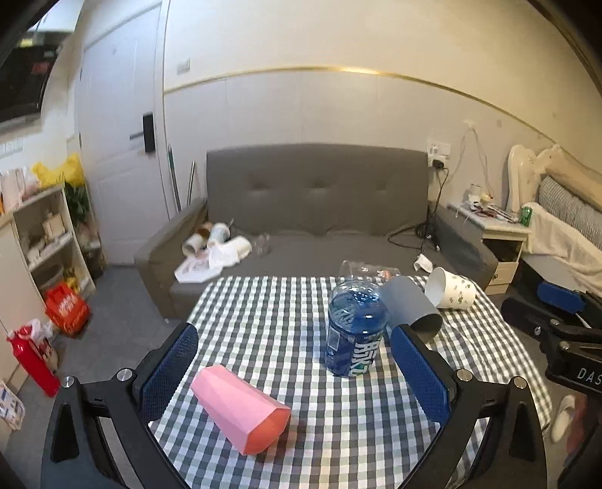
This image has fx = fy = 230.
Work out which of the spot at pixel (154, 312) and the grey cup at (410, 306) is closer to the camera. grey cup at (410, 306)
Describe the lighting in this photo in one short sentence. The room is brightly and fairly evenly lit.
Tell me how far into the scene the blue bottle at (355, 331) sits, measured from the camera. Use cm. Just the number. 21.7
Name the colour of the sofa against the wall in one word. Grey
Tell me the distance from the viewpoint to the pink cup at (241, 410). Use cm. Just the number. 16.2
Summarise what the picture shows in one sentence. A wide-angle indoor view shows robot grippers around a checkered table holding several cups and a blue container, with a grey sofa, a white door and cluttered furniture behind.
